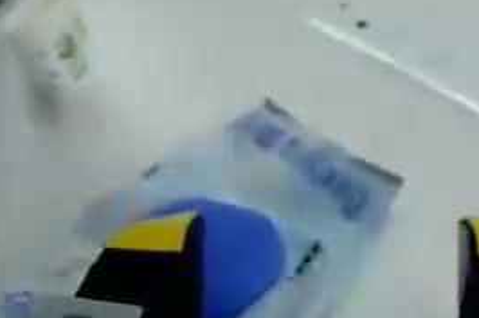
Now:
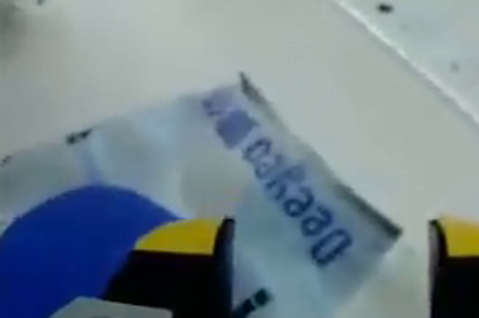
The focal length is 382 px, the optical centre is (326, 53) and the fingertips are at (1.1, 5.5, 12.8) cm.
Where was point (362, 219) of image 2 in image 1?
[374, 177]
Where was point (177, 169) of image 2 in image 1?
[231, 175]
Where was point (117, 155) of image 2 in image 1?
[183, 176]
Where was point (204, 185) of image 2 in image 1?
[255, 182]
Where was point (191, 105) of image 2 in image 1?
[232, 128]
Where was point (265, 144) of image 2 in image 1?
[294, 144]
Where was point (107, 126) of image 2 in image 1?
[168, 158]
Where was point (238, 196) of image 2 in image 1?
[282, 183]
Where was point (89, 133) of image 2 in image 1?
[157, 167]
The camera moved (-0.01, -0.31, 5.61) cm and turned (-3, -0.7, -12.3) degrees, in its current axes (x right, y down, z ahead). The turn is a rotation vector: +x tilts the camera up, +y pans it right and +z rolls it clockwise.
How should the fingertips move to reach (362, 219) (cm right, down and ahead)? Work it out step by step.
Same point in image 1: (374, 177)
Lens distortion: significant, but it mostly cancels in the depth
Corrected for the turn = (374, 177) rotated by (3, 0.7, 12.3) degrees = (353, 163)
Shift in y = 163 - 219 = -56 px
Pixels from centre = 163 - 53 = 110 px
Depth = (focal length × move down - pixels from centre × move ahead) / shift = (382 × (-0.31) - 110 × 5.61) / (-56) = (-118.42 - 617.1) / (-56) = -735.52 / (-56) = 13.1 cm
Right of the camera ≈ 1.3 cm
Down from the camera ≈ 6.1 cm
From the fingertips = (right, down, depth) - fingertips = (1.3, 6.1, 13.1) - (1.1, 5.5, 12.8) = (0.2, 0.6, 0.3) cm
Between the fingers? yes
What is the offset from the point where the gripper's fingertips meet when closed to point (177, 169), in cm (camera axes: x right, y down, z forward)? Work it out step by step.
Same point in image 1: (231, 175)
Lens distortion: too large to triangulate
Estimated depth ≈ 13.7 cm
Right of the camera ≈ -5.9 cm
Down from the camera ≈ 4.6 cm
From the fingertips = (right, down, depth) - fingertips = (-5.9, 4.6, 13.7) - (1.1, 5.5, 12.8) = (-7.0, -0.9, 0.9) cm
Between the fingers? no
